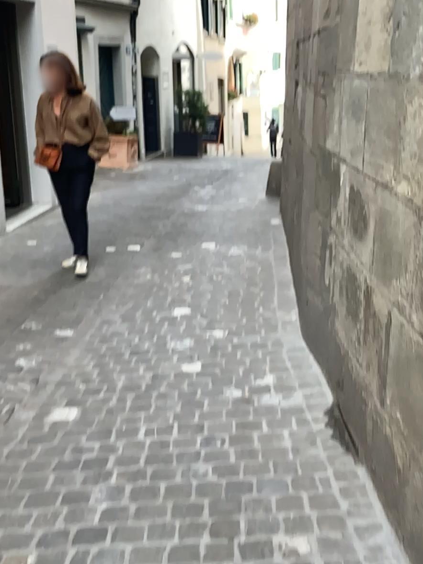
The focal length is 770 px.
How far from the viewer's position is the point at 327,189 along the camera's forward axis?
3.66 metres

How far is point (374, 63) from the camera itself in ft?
8.50

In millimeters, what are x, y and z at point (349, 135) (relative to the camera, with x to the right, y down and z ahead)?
(554, -588, 3052)

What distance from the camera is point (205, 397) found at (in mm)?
3387

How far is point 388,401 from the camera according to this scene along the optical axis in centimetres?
246

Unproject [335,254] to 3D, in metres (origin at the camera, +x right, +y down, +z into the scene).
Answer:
(0.55, -0.12, 3.38)

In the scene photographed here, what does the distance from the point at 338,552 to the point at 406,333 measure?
2.21ft

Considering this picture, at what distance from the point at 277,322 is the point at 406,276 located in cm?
217

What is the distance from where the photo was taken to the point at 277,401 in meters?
3.30

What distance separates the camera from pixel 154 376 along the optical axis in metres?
3.66

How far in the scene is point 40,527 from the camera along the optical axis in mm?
2511

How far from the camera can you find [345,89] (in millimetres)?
3112

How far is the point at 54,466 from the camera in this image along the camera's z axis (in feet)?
9.45

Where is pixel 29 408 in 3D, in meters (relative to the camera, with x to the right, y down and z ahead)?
(-0.78, 0.54, 3.36)
